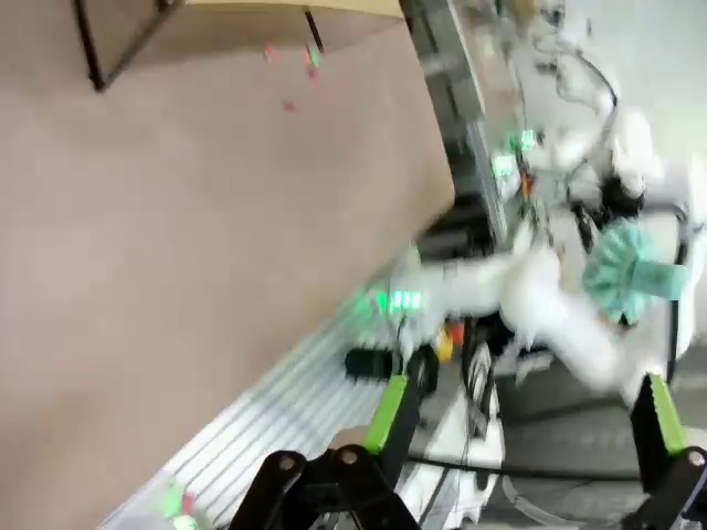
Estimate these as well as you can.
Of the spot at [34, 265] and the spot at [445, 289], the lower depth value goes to the spot at [34, 265].
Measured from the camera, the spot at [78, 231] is 12.8 inches away.
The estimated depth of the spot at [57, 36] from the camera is 10.6 inches.
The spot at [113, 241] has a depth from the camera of 14.1 inches.
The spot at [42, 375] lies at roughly 11.0 inches from the camera.
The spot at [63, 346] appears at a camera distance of 12.1 inches.
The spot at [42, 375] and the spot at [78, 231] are 5.8 inches apart.
